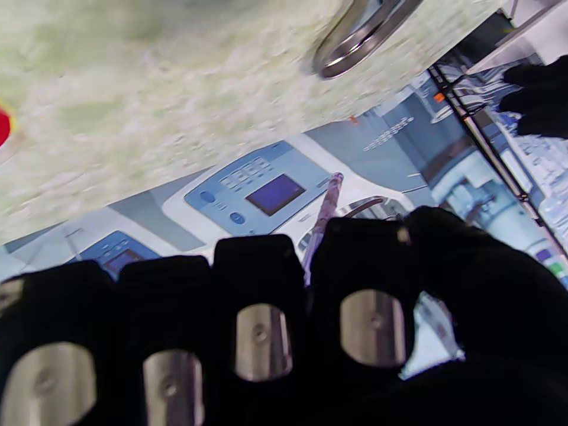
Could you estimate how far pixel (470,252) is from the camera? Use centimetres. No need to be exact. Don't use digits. seven centimetres
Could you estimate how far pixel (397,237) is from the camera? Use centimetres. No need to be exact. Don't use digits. seven centimetres
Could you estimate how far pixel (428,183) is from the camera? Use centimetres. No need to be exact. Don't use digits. one hundred three centimetres
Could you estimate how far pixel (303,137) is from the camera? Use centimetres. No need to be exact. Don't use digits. eighty-three centimetres
